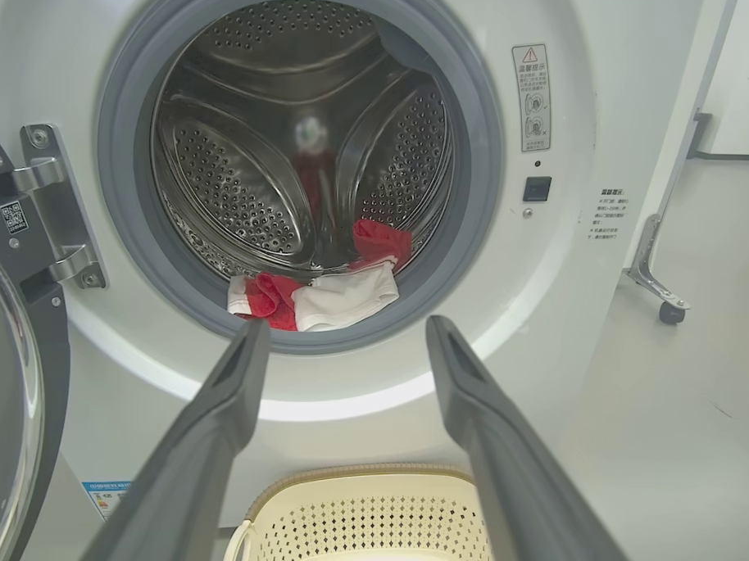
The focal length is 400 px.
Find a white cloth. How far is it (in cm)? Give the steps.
Position in the image: (342, 297)
Endpoints: (295, 310), (396, 286)
Size in pixels = √((396 − 295)² + (310 − 286)²) = 104 px
Physical size ≈ 10.6 cm
Distance from the camera = focal length × physical size / size in pixels = 400 × 10.6 / 104 = 40.8 cm
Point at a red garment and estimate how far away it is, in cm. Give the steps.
Position in the image: (269, 289)
Endpoints: (247, 298), (293, 303)
Size in pixels = √((293 − 247)² + (303 − 298)²) = 46 px
Physical size ≈ 4.8 cm
Distance from the camera = focal length × physical size / size in pixels = 400 × 4.8 / 46 = 41.7 cm
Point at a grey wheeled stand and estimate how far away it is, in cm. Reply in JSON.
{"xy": [673, 308], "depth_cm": 96.0}
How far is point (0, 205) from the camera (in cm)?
26.8
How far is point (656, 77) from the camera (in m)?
0.30
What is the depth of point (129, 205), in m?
0.34
